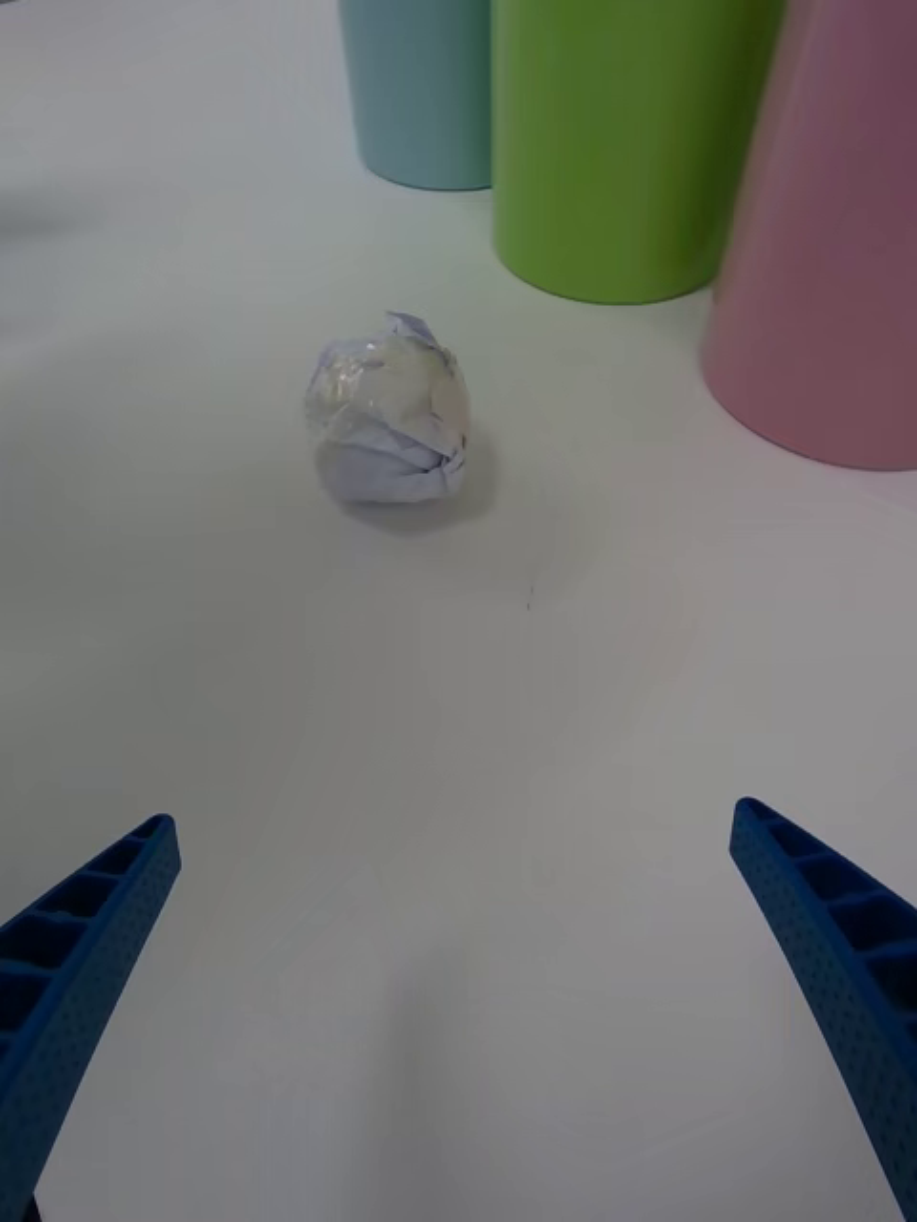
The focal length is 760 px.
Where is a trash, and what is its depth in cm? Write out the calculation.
Pixel: (388, 434)
Endpoints: (374, 336), (404, 505)
Size in the image = √((404 − 374)² + (505 − 336)²) = 172 px
Physical size ≈ 7.1 cm
Depth = focal length × physical size / size in the image = 760 × 7.1 / 172 = 31.4 cm
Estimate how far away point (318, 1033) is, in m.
0.227
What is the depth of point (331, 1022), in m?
0.229
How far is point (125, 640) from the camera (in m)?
0.312
